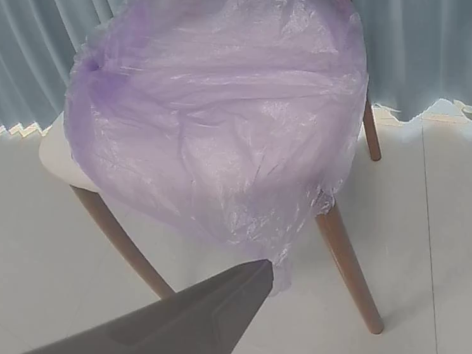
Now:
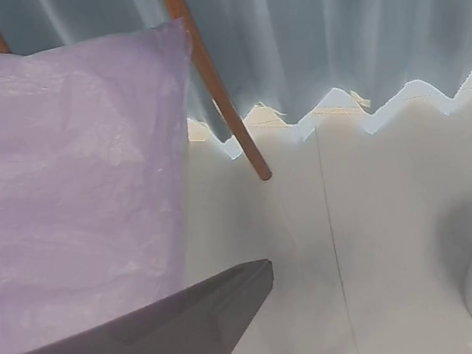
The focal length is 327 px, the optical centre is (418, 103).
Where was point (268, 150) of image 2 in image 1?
[382, 139]
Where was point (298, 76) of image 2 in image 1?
[415, 80]
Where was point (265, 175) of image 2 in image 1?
[376, 158]
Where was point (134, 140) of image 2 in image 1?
[330, 45]
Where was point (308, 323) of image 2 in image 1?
[394, 277]
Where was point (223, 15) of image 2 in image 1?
[363, 20]
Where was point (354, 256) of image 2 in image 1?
[444, 229]
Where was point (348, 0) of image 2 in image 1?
[462, 18]
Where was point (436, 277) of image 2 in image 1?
out of view
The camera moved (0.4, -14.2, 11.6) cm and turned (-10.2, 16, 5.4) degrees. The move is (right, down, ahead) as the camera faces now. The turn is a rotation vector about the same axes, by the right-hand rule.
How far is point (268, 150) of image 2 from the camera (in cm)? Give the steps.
Same point in image 1: (382, 139)
Lens distortion: too large to triangulate
Depth: about 71.9 cm
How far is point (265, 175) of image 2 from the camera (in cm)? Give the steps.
Same point in image 1: (376, 158)
Lens distortion: too large to triangulate
Depth: about 65.8 cm
